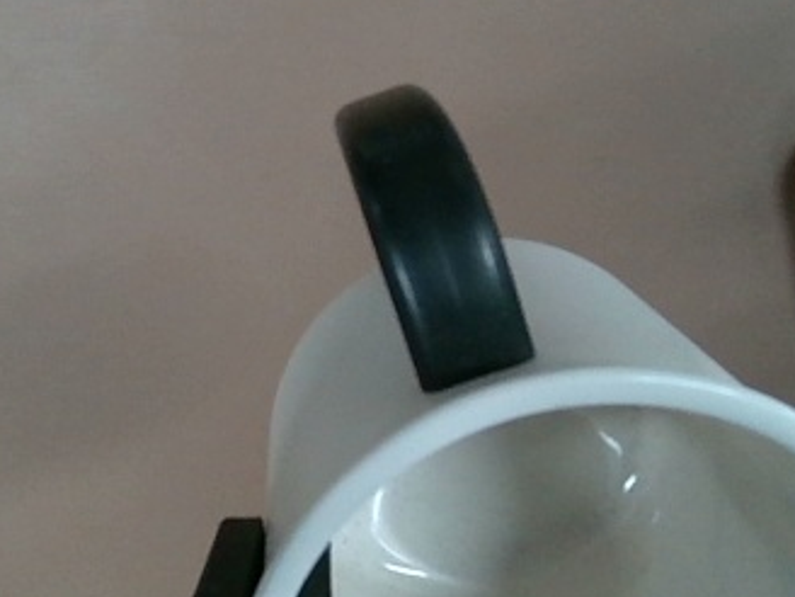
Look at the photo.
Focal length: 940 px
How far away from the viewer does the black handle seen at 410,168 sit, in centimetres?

11.5 cm

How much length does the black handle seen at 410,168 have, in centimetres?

3.9 cm

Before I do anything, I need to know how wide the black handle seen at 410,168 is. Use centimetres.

1.5 cm

